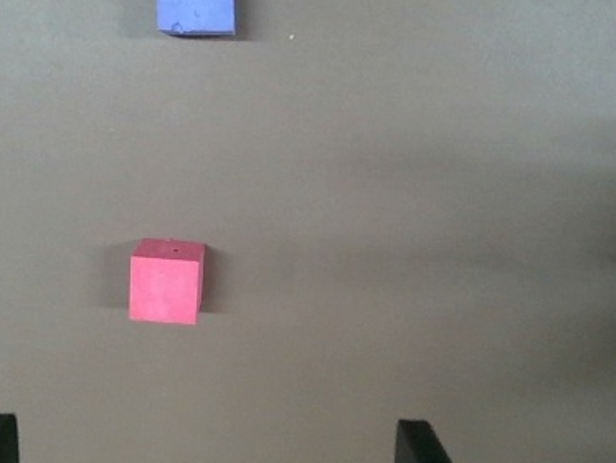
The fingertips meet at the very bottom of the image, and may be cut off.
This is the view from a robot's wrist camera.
What's the fingertip-to-target distance if the target is the pinkish-red cube seen at (167, 265)? Answer in a sentence.
Answer:
The pinkish-red cube seen at (167, 265) sits 0.401 m from the gripper's fingertips.
